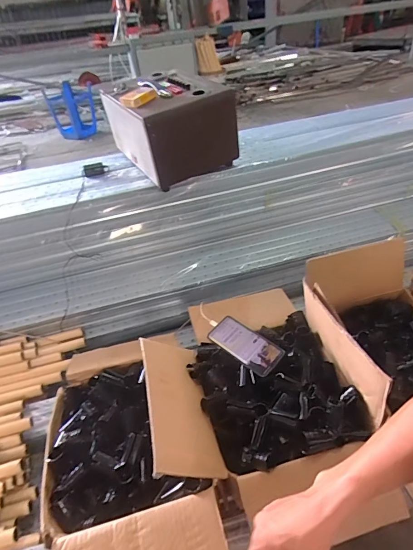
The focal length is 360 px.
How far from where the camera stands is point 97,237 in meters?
1.101

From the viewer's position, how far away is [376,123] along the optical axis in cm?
127.6

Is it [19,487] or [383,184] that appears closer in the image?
[19,487]

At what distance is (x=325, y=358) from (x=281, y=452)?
0.257 metres

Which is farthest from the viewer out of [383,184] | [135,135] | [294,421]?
[383,184]

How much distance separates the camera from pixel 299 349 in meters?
0.815

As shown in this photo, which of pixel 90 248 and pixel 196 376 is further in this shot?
pixel 90 248

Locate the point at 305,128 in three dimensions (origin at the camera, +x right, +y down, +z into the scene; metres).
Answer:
(0.355, -0.526, 1.301)

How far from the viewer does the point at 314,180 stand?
1201 millimetres

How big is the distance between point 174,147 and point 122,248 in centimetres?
35.2

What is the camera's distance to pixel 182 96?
3.163 feet

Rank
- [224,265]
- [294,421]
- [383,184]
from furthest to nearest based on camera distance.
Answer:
[383,184]
[224,265]
[294,421]

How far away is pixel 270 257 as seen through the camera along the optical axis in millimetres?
1144

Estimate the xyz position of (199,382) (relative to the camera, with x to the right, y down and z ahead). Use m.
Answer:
(-0.014, 0.225, 0.761)

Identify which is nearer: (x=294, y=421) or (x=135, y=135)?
(x=294, y=421)

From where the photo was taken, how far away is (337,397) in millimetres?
695

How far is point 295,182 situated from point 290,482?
0.881 metres

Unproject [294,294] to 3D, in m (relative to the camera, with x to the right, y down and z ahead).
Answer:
(0.292, 0.064, 1.200)

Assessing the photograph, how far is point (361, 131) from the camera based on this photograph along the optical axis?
1.215m

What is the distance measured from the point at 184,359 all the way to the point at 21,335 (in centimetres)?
51.7

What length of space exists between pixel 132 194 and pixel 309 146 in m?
0.596

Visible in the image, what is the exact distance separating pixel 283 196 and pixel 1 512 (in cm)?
110.6

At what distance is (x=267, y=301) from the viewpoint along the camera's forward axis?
0.943m
